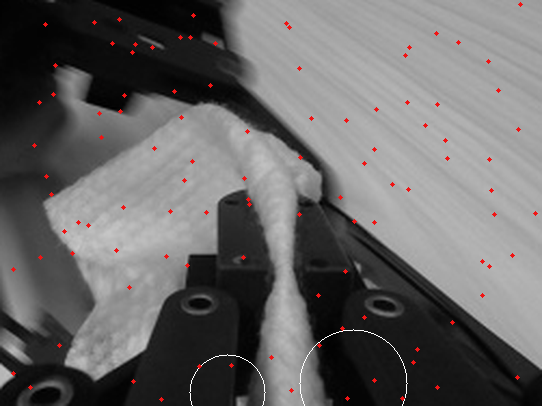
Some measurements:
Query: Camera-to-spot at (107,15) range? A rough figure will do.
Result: 11 cm
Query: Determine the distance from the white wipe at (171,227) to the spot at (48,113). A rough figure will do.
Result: 9 cm
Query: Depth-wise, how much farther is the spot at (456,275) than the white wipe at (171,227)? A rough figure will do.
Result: 7 cm
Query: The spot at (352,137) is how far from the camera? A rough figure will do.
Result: 20 cm
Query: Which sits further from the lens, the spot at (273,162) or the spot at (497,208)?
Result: the spot at (497,208)
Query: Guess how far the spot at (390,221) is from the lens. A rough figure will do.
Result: 17 cm
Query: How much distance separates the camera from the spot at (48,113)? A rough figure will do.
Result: 15 cm
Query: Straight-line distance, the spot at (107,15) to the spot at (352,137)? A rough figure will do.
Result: 11 cm
